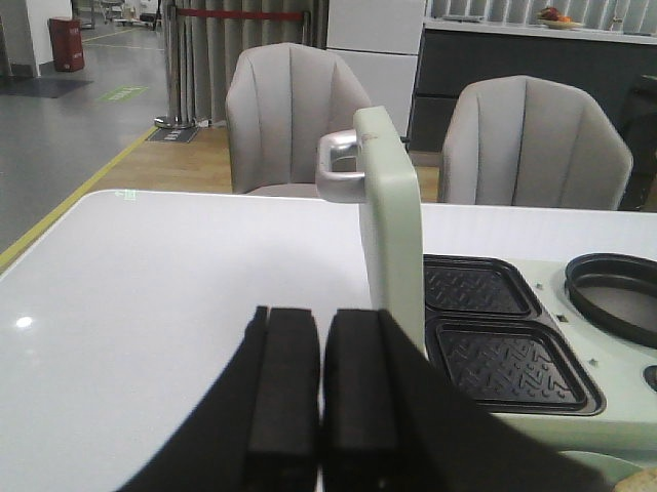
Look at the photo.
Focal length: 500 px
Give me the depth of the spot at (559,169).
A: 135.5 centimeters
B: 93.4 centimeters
A
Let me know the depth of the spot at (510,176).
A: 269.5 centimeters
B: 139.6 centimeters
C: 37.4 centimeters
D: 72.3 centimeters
B
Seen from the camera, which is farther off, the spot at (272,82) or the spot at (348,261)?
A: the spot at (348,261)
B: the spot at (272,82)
B
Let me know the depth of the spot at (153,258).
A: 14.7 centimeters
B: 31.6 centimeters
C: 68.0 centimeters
C
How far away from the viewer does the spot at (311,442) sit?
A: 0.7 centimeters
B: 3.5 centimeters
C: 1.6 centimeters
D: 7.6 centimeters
D
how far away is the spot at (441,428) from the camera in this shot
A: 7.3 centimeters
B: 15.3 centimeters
A
